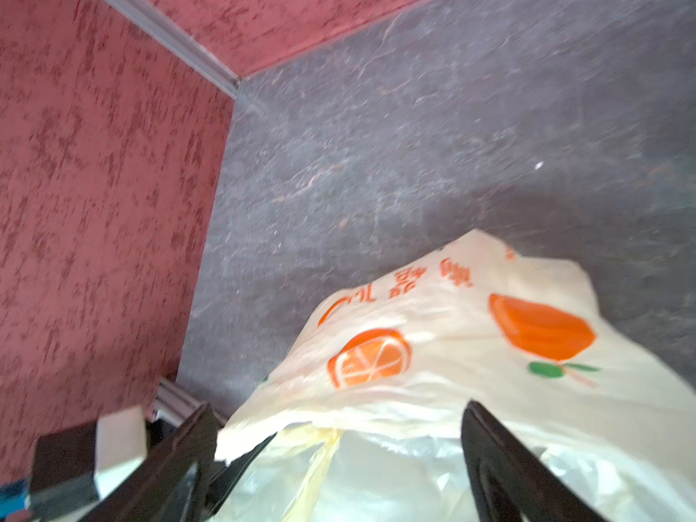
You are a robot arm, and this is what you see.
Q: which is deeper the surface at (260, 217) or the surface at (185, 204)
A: surface at (185, 204)
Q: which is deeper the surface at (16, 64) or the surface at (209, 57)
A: surface at (209, 57)
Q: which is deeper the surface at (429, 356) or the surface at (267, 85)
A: surface at (267, 85)
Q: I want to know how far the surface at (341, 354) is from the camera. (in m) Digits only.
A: 0.211
